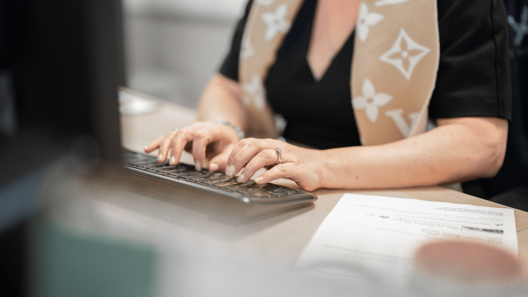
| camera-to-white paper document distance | 57.8cm |
